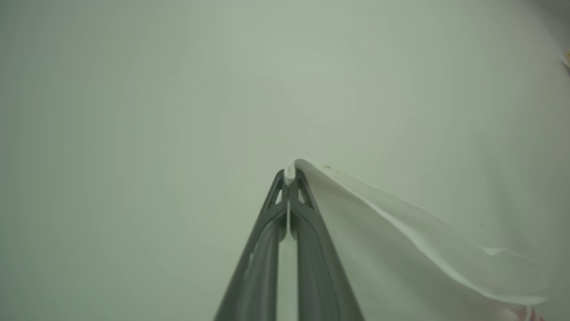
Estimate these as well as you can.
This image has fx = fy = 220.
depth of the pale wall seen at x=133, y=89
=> 337 mm
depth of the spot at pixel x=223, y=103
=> 362 mm
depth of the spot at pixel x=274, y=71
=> 392 mm
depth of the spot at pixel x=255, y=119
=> 374 mm
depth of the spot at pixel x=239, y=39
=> 400 mm
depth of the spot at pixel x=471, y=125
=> 445 mm
